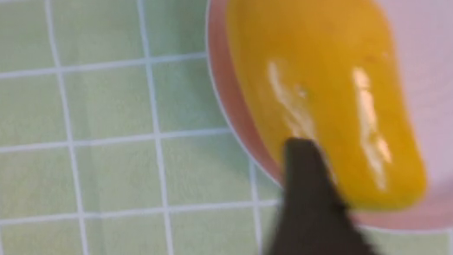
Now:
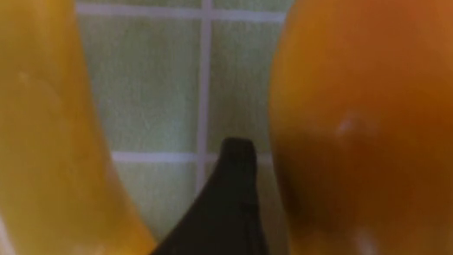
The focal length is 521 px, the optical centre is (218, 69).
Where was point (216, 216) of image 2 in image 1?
on the gripper
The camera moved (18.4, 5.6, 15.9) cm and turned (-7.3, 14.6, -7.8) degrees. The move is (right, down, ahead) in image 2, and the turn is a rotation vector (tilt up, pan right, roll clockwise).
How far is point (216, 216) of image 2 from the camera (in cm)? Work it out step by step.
Match in image 1: it moves with the camera, so can't triangulate
Estimated depth ~ 8.1 cm
